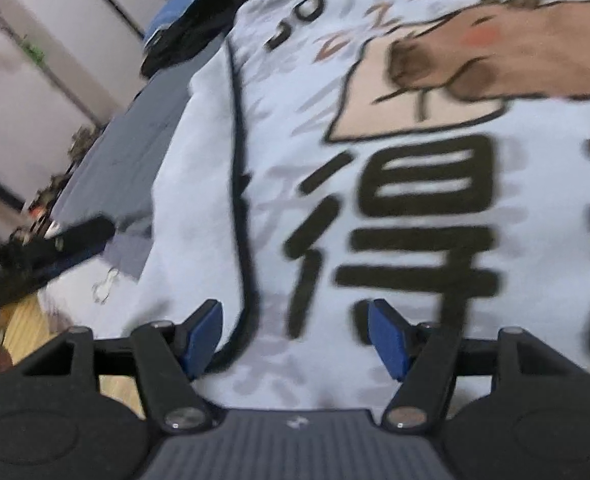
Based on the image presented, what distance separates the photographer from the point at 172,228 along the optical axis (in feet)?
1.102

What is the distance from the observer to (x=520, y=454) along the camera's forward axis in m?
0.043

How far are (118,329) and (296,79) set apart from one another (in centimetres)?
32.4

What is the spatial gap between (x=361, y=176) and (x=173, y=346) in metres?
0.186

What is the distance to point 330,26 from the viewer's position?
39.5cm

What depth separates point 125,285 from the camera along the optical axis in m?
0.395

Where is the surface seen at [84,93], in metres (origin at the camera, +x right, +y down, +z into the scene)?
(-1.231, -0.833, 1.834)

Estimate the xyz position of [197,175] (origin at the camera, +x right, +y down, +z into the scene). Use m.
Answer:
(-0.091, -0.060, 0.341)

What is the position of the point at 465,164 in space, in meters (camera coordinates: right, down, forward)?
(0.099, -0.042, 0.200)

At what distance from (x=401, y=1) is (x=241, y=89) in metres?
0.215

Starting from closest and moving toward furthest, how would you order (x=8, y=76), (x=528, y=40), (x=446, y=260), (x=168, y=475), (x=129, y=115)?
(x=168, y=475) → (x=446, y=260) → (x=528, y=40) → (x=129, y=115) → (x=8, y=76)

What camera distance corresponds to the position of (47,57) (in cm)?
162.0

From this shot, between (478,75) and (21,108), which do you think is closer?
(478,75)

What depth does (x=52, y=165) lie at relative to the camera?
1929 mm

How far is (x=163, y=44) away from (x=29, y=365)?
2.700ft

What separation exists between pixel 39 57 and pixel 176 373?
7.854 ft

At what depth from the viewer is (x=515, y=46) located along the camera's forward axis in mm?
225

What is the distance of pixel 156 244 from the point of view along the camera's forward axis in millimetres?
353

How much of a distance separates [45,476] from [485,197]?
211 mm

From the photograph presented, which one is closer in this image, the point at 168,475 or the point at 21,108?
the point at 168,475

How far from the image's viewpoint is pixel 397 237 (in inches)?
8.37

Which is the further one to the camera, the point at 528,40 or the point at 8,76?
the point at 8,76

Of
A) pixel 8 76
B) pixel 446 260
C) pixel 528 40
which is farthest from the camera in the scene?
pixel 8 76
